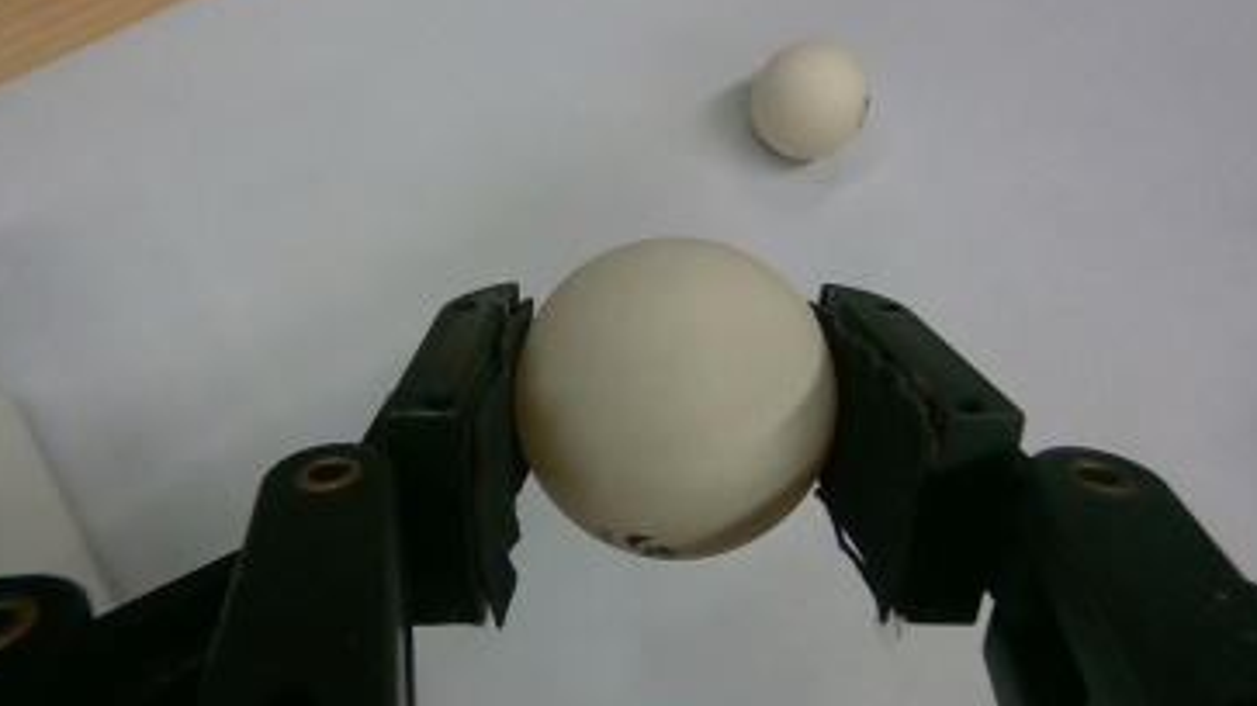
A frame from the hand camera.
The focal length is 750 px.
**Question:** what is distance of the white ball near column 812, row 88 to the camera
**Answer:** Roughly 24.8 centimeters.

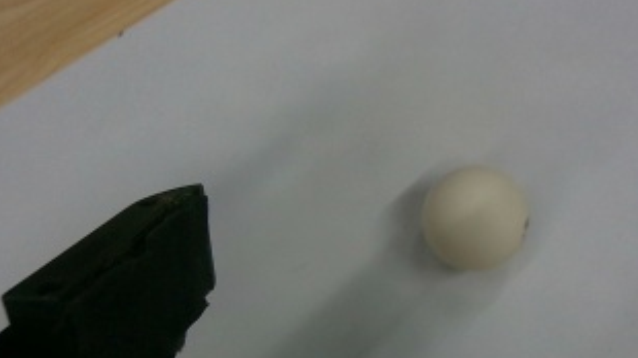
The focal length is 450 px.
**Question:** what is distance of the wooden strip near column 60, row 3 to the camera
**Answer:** Roughly 24.4 centimeters.

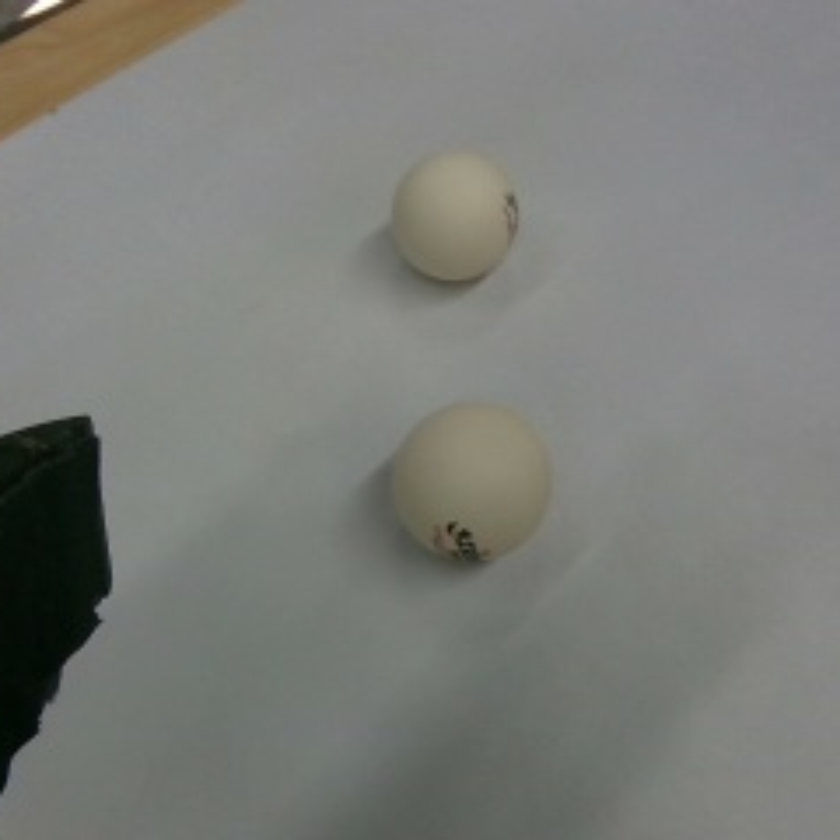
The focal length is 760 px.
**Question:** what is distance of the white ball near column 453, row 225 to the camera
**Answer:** Roughly 22.7 centimeters.

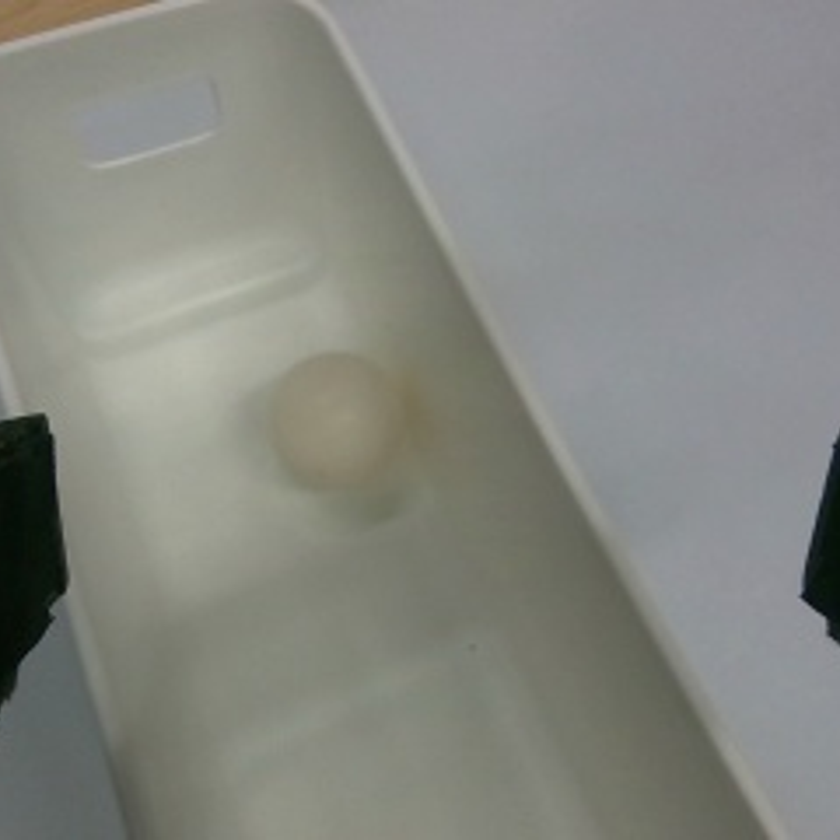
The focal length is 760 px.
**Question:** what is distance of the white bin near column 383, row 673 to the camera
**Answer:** Roughly 21.8 centimeters.

